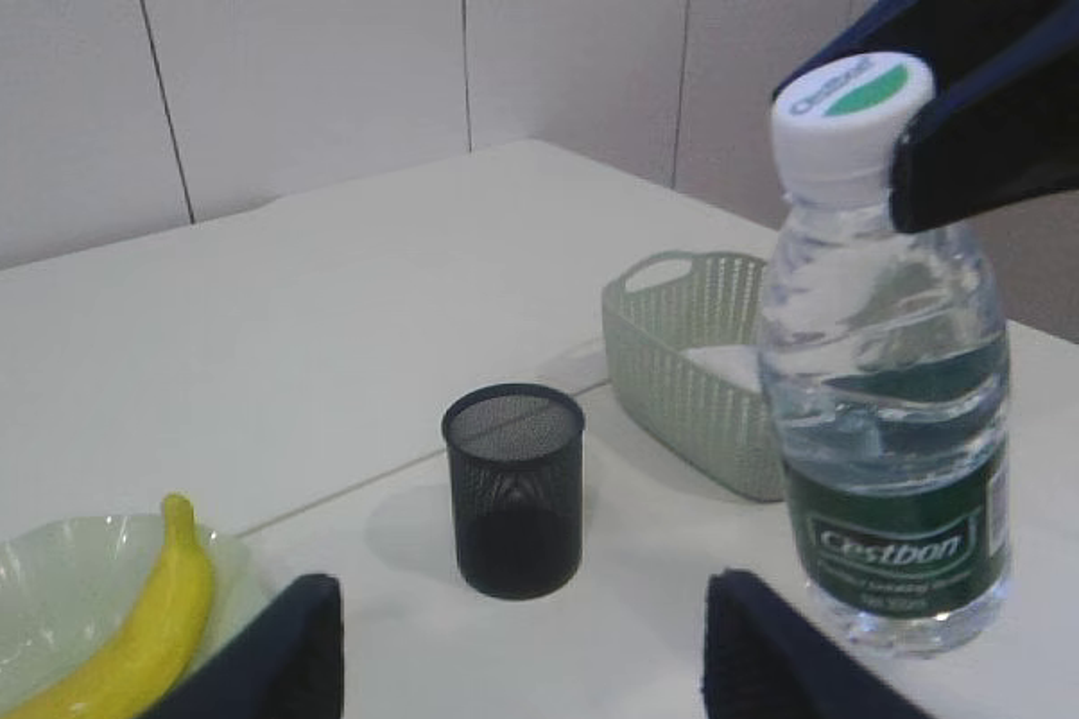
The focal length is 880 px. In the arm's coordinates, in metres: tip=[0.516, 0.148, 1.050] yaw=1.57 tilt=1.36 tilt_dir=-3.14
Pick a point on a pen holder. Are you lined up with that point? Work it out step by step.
Pen holder: at (513, 488)
Spot straight below the gripper: below the image
Gap right in the image ≈ -0.002 m
Gap up in the image ≈ 0.296 m
Image right, in the arm's axes = (cos(yaw), sin(yaw)) = (cos(1.57), sin(1.57)) = (0.001, 1.000)
Image up, in the arm's axes = (-sin(yaw), cos(yaw)) = (-1.000, 0.001)
Move = gap right × image right + gap up × image up = -0.002 × (0.001, 1.000) + 0.296 × (-1.000, 0.001) = (-0.296, -0.002) m
Target = tip + move = (0.516, 0.148) + (-0.296, -0.002) = (0.220, 0.146) m
Length of the move = √((-0.296)² + (-0.002)²) = 0.296 m
Lined up (within 0.02 m)? 0.296 ≥ 0.02, so no
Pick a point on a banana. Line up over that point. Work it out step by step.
Banana: at (103, 673)
Spot straight below the gripper: below the image
Gap right in the image ≈ -0.208 m
Gap up in the image ≈ 0.214 m
Image right, in the arm's axes = (cos(yaw), sin(yaw)) = (cos(1.57), sin(1.57)) = (0.001, 1.000)
Image up, in the arm's axes = (-sin(yaw), cos(yaw)) = (-1.000, 0.001)
Move = gap right × image right + gap up × image up = -0.208 × (0.001, 1.000) + 0.214 × (-1.000, 0.001) = (-0.214, -0.208) m
Target = tip + move = (0.516, 0.148) + (-0.214, -0.208) = (0.302, -0.060) m
Length of the move = √((-0.214)² + (-0.208)²) = 0.298 m
Lined up before the move (within 0.02 m)? 0.298 ≥ 0.02, so no
